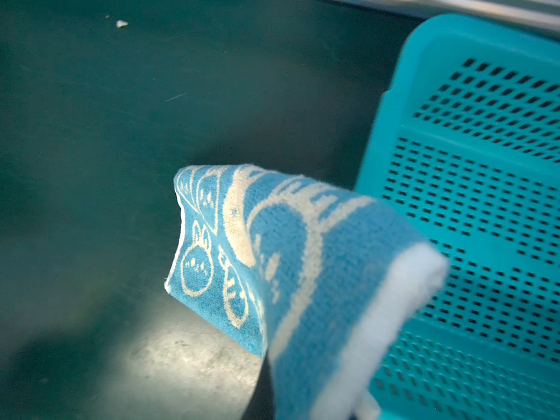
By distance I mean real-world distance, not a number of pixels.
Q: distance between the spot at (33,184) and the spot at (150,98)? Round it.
In the real scene, the spot at (33,184) and the spot at (150,98) are separated by 16 cm, point to point.
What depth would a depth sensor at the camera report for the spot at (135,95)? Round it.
The depth of the spot at (135,95) is 26 cm.
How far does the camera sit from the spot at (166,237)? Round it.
The range from the camera to the spot at (166,237) is 27 cm.
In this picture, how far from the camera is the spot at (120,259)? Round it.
The camera is separated from the spot at (120,259) by 27 cm.
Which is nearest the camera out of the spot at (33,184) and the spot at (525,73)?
Comparing the spot at (33,184) with the spot at (525,73), the nearer to the camera is the spot at (525,73).
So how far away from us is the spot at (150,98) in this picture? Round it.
Measured from the camera, the spot at (150,98) is 26 cm away.
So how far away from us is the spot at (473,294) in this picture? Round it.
The distance from the camera to the spot at (473,294) is 25 cm.
